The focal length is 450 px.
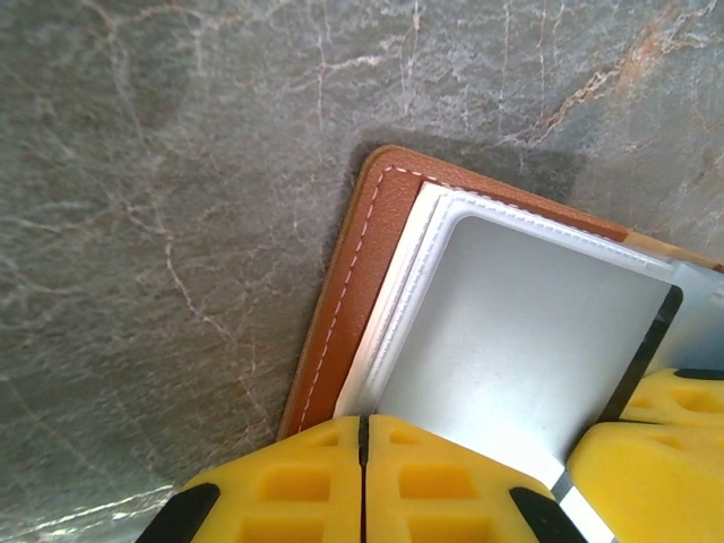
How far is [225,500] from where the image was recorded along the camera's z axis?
0.060 m

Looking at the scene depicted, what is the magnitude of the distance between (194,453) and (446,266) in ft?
0.186

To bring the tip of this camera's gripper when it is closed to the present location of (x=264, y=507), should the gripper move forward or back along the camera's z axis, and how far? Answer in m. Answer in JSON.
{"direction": "back", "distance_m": 0.035}

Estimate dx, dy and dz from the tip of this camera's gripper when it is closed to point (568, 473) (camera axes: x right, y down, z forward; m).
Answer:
(0.049, 0.013, 0.011)

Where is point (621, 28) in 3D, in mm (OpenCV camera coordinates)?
(55, -51, 92)

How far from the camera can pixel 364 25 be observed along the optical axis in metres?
0.064

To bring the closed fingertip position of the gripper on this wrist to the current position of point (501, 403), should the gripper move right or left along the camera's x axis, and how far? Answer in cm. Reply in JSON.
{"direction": "right", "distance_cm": 3.0}

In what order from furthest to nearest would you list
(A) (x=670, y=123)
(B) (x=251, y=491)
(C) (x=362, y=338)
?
(A) (x=670, y=123), (C) (x=362, y=338), (B) (x=251, y=491)

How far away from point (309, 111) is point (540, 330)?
2.47 inches

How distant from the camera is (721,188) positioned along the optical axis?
14.5 centimetres

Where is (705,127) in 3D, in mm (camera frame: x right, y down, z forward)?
(98, -41, 124)

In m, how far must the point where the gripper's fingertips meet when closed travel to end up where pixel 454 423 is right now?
0.020

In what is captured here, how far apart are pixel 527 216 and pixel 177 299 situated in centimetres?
6.3

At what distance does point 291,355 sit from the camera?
0.082 metres

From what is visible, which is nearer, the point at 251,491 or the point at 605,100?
the point at 251,491

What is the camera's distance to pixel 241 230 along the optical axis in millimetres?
67

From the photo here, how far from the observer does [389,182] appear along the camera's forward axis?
0.074 meters

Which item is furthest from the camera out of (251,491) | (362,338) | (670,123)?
(670,123)

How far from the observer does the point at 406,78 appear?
71 mm

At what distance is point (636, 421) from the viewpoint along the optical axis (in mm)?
100

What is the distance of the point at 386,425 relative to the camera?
0.275ft

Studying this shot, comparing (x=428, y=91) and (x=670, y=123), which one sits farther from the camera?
(x=670, y=123)

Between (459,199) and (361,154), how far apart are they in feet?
0.063

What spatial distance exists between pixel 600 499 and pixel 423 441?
4.9 centimetres

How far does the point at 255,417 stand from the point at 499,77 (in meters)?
0.077

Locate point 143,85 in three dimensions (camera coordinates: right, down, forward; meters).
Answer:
(-0.026, -0.023, 0.054)

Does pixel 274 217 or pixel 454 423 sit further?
pixel 454 423
